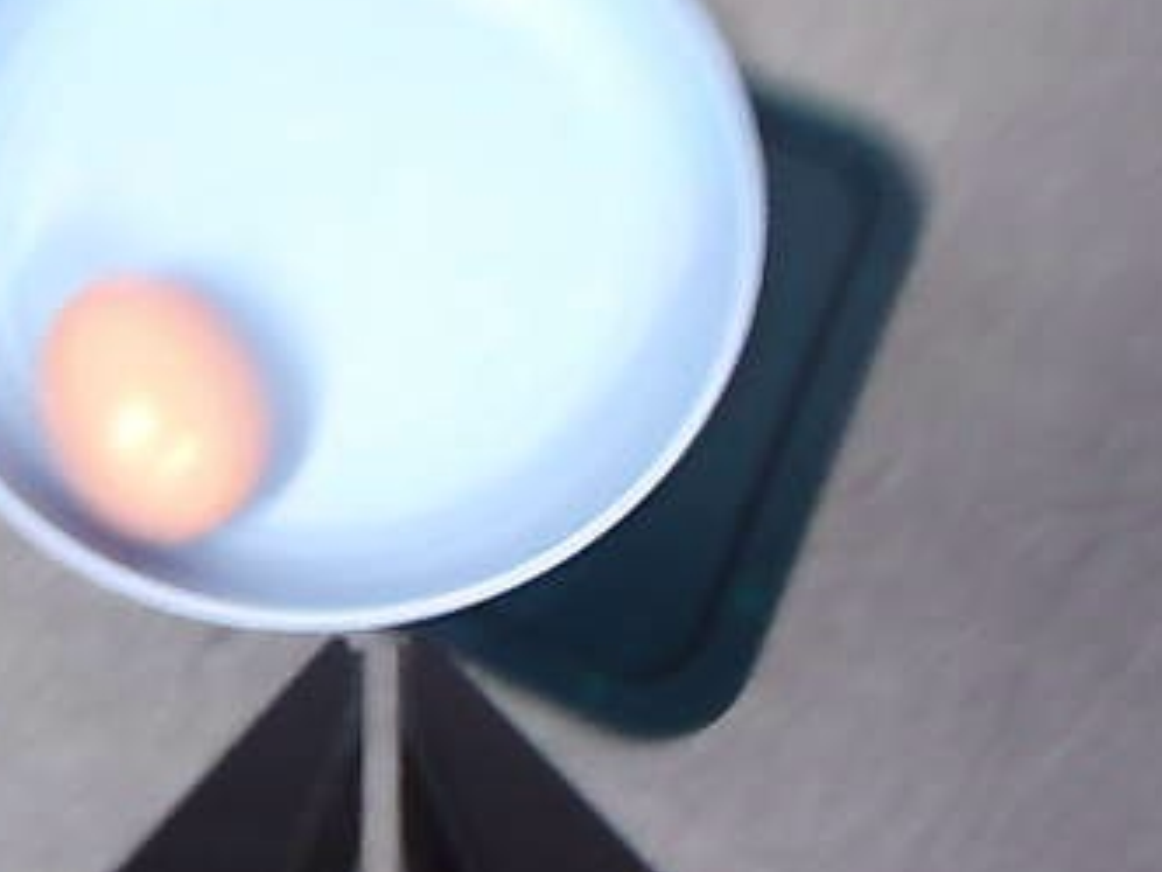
How much jaw opening does the egg require (millimeters)? A rough figure will do.
Looks like 46 millimeters.
